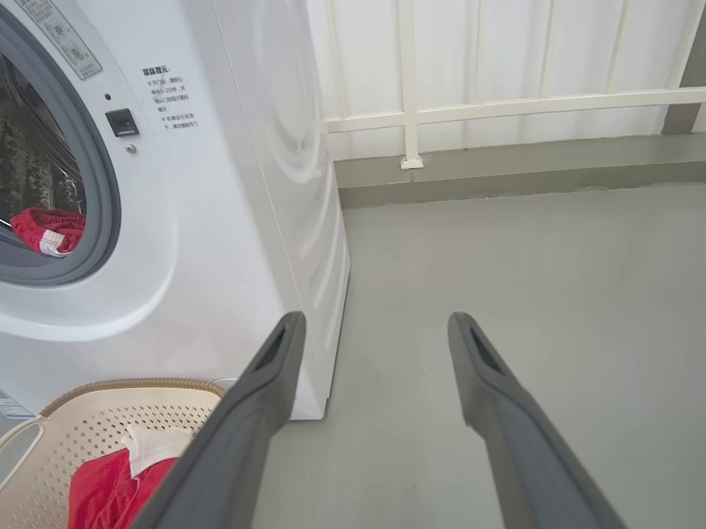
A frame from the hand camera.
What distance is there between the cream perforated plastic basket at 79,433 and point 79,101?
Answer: 47.7 centimeters
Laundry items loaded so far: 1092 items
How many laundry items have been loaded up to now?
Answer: So far, 1092 items have been loaded.
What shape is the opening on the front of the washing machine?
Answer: Round
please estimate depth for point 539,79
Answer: 118.8 centimeters
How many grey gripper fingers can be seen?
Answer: Two fingers
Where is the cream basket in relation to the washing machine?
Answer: The basket is on the floor in front of the washing machine.
